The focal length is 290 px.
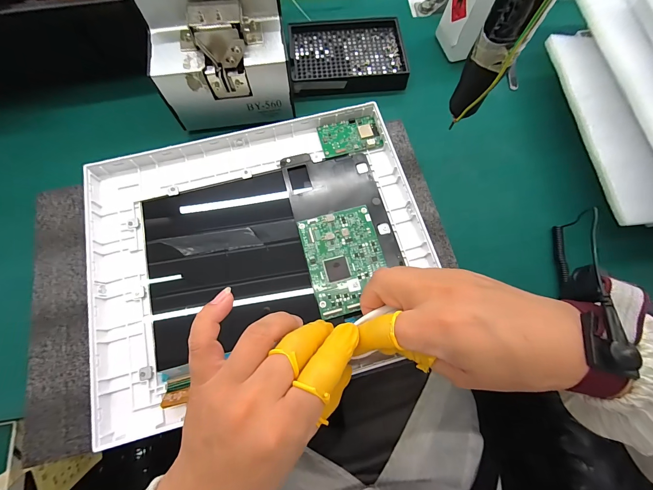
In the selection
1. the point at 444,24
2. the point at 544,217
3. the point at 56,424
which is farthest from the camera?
the point at 444,24

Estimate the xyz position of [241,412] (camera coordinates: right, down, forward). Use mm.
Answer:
(-46, 91, 157)

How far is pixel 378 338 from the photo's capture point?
187mm

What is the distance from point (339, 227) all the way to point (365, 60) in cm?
22.2

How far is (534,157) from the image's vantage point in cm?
31.3

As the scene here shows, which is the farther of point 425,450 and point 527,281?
point 425,450

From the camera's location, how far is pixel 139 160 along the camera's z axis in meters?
0.30

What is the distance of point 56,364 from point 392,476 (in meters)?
0.39

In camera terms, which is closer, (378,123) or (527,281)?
(527,281)

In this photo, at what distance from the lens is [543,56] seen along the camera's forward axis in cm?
33.1

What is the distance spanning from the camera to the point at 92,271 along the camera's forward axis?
0.26 m

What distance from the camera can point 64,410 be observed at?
24.4 centimetres

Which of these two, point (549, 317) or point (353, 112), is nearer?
point (549, 317)

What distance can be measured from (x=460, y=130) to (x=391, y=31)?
0.510ft

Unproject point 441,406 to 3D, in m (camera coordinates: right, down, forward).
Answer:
(0.157, 0.221, 0.398)

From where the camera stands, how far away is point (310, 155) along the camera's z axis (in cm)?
30.6

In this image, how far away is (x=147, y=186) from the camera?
296 mm

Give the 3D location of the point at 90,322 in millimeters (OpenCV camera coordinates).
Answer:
(-199, 65, 245)

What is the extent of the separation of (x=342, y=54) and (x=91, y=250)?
34.4 cm

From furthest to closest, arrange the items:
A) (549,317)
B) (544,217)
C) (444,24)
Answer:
(444,24) > (544,217) > (549,317)

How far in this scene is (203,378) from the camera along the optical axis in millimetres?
176

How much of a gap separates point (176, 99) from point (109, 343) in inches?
9.25

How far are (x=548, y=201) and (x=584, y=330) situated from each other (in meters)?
0.19
